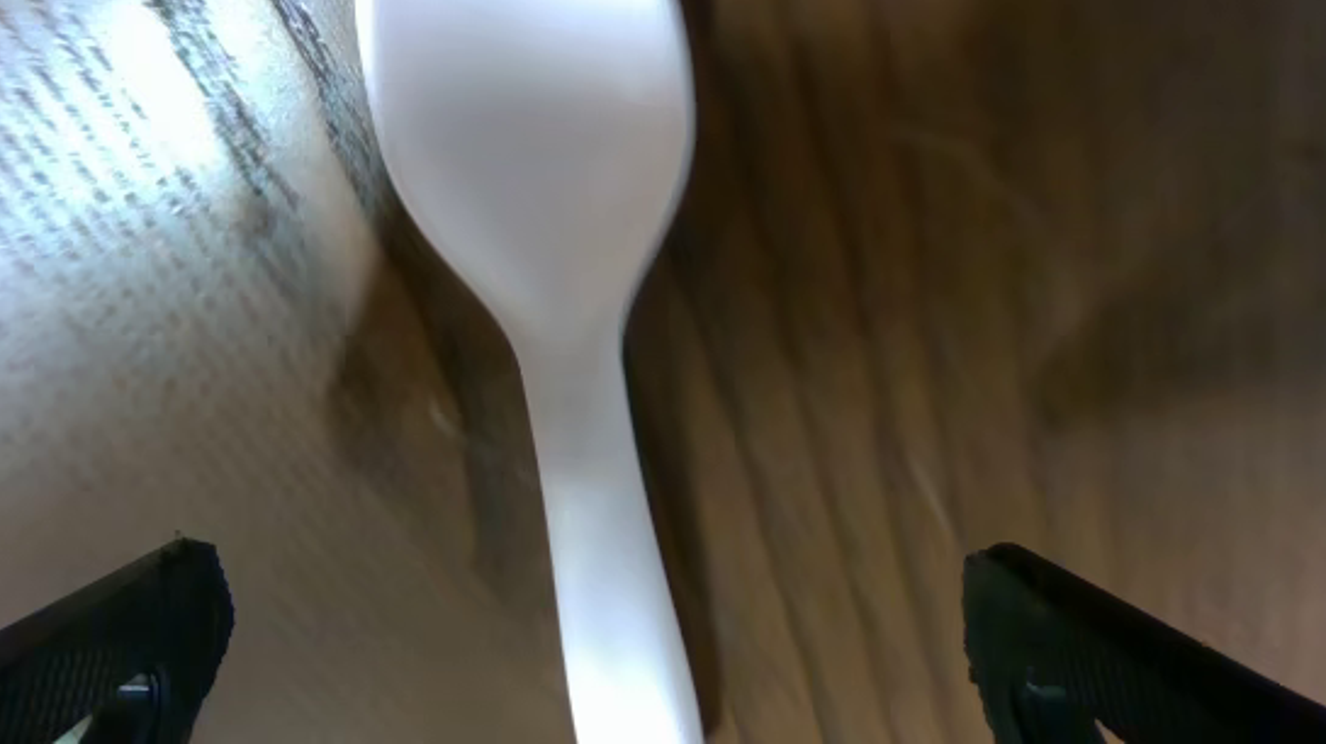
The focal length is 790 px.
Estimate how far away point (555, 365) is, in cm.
10.8
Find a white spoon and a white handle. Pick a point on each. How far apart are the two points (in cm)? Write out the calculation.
White spoon: at (526, 71), depth: about 8.7 cm
White handle: at (624, 660), depth: about 13.1 cm
Offset in the image plane: about 8.5 cm
Depth offset = 13.1 - 8.7 = 4.4 cm
Straight-line distance = sqrt(offset in the image plane^2 + depth offset^2) = sqrt(8.5^2 + 4.4^2) = 9.6 cm
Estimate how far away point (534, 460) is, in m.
0.118
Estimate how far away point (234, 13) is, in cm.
8.7
